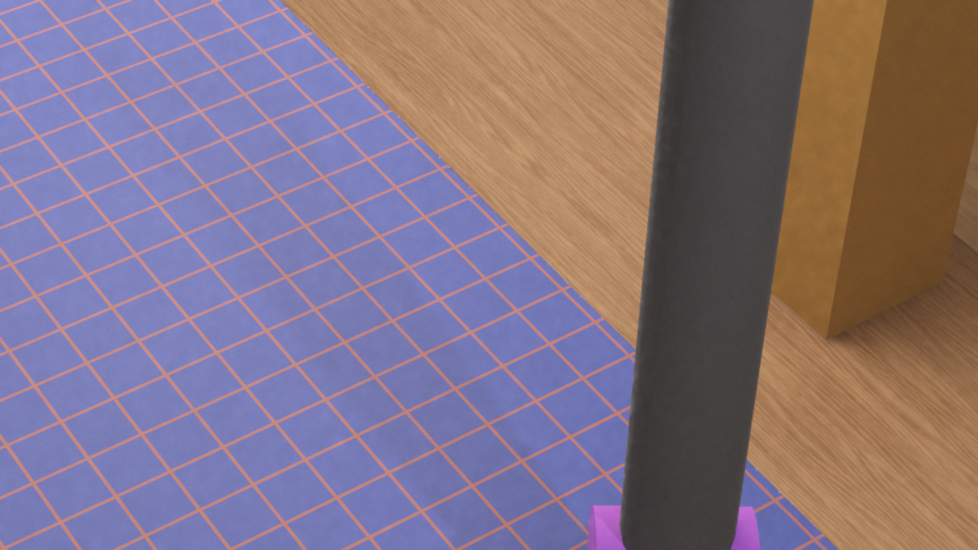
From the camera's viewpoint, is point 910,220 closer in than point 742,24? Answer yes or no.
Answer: No
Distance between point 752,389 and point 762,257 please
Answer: 0.100 meters
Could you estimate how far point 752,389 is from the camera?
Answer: 1.174 meters
